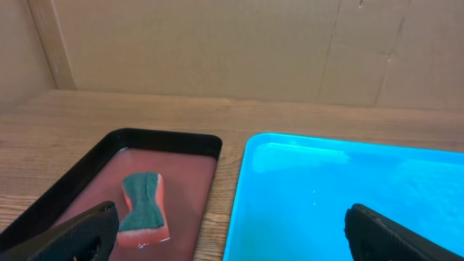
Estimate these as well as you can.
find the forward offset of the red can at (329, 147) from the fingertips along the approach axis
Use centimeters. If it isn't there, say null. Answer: null
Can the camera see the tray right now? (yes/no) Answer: Yes
